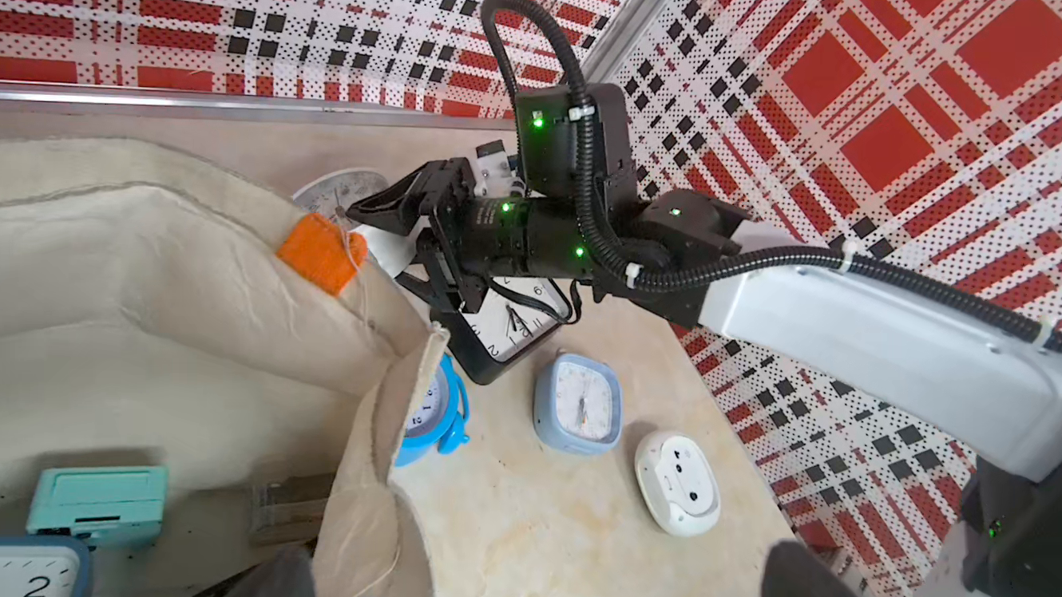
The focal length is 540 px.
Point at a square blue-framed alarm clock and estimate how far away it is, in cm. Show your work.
Pixel: (580, 400)
Edge pixels: (575, 454), (582, 356)
Apparent size = √((582 - 575)² + (454 - 356)²) = 98 px
Actual size ≈ 9.7 cm
Depth = focal length · actual size / apparent size = 540 · 9.7 / 98 = 53.4 cm
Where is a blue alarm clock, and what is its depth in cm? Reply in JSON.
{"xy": [436, 426], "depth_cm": 46.7}
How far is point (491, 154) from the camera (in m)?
0.470
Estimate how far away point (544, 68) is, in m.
0.841
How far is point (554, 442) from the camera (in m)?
0.550
